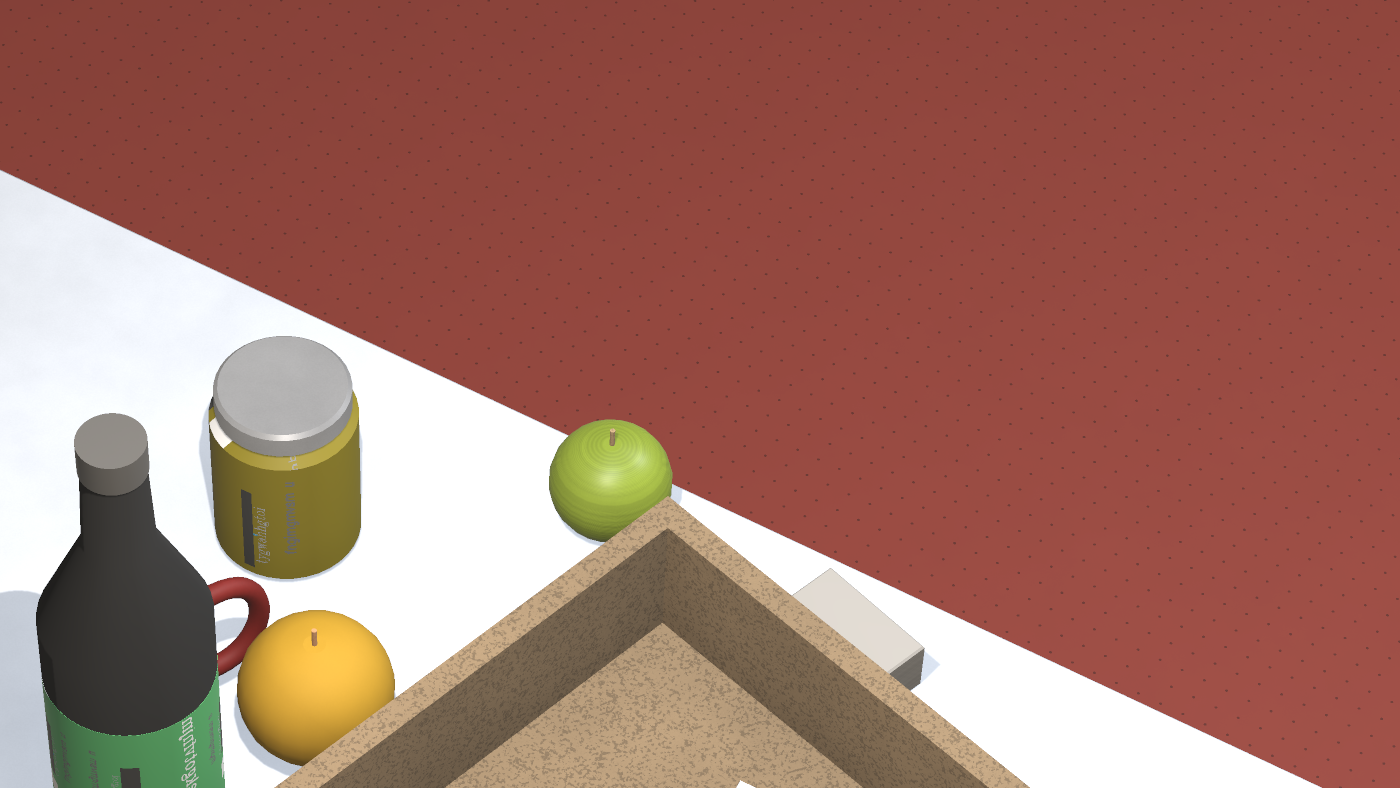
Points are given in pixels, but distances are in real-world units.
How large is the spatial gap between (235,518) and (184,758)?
21.7 centimetres

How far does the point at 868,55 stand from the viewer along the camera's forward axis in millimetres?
3364

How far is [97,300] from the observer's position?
2.382 meters

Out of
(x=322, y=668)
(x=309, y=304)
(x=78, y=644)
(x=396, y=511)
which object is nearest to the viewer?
(x=78, y=644)

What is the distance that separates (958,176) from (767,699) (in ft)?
3.667

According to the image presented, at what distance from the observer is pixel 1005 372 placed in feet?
10.411

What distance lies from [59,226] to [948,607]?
0.825 meters

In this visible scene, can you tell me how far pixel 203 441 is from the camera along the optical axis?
232.4 centimetres

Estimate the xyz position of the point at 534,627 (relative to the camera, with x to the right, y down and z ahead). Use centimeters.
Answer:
(-7.6, 10.7, 216.3)

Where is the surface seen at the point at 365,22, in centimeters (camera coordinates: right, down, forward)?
(-23.9, -26.5, 336.5)

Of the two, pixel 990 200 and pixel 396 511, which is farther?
pixel 990 200

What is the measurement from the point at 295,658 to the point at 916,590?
3.114ft

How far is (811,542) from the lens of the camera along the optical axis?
307.0 cm

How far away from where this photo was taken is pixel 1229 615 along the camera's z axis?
9.990 ft

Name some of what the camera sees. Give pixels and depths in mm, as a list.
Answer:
- bottle (127, 635): 1983 mm

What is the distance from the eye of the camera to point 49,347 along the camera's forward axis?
92.91 inches

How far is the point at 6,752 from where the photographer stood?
219.6 cm
